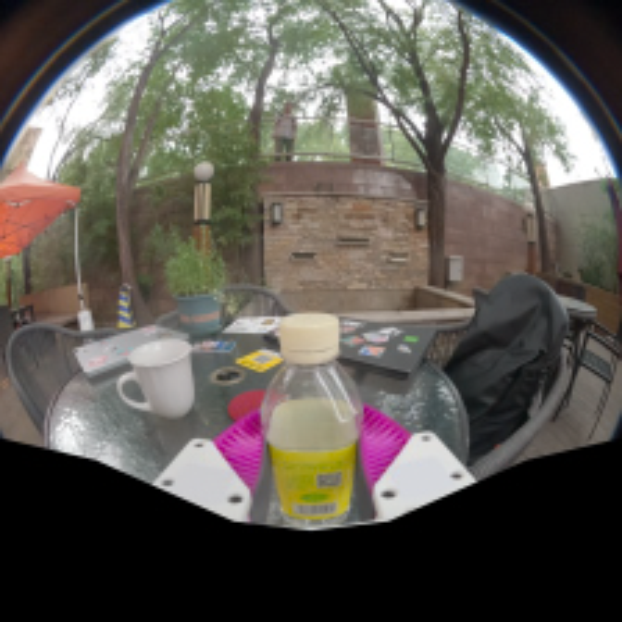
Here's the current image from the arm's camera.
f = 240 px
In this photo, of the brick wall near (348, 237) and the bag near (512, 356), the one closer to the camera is the bag.
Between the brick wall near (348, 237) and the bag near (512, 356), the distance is 3.2 metres.
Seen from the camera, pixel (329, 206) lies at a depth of 3.2 metres.
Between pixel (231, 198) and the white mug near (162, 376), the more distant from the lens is pixel (231, 198).
